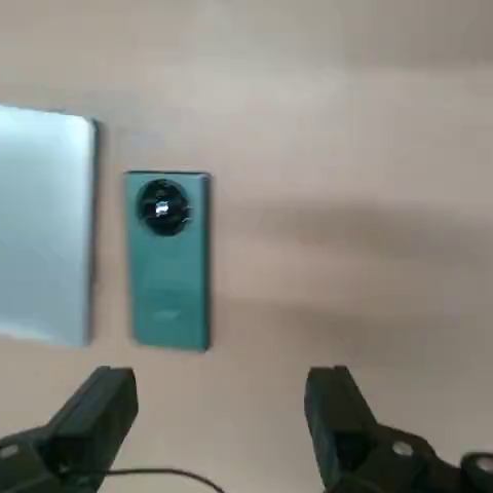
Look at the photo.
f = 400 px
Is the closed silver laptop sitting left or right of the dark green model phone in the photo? left
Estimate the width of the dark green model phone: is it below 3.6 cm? no
